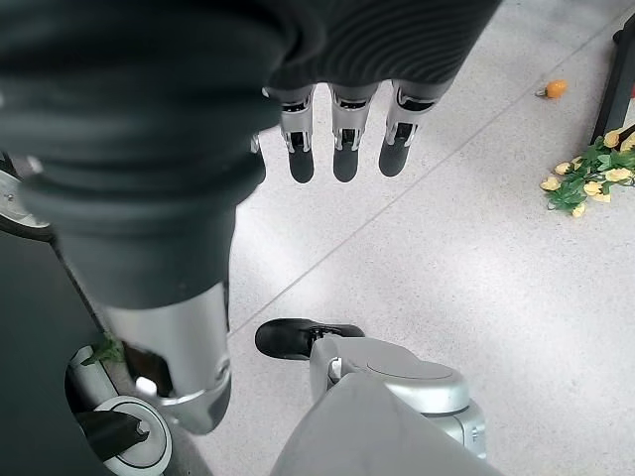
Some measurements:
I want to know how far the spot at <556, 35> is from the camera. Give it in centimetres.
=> 61.8 centimetres
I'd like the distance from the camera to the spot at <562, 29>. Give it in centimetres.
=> 61.9 centimetres
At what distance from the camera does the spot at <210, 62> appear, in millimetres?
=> 47 millimetres
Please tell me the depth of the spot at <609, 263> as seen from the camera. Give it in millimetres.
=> 534 millimetres
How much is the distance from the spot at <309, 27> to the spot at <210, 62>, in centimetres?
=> 2.7 centimetres
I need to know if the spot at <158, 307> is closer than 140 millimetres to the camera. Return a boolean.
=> true
